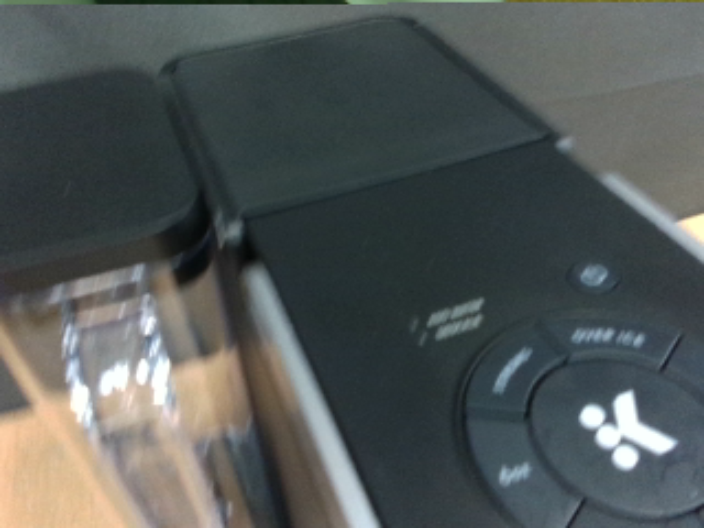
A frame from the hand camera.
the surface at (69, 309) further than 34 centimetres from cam Nope.
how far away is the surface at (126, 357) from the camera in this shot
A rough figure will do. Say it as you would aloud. Twenty-one centimetres.
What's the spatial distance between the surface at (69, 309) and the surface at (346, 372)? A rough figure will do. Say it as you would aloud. Ten centimetres.
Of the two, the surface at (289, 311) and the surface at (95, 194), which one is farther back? The surface at (95, 194).
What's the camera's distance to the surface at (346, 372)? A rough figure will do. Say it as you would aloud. Fifteen centimetres.
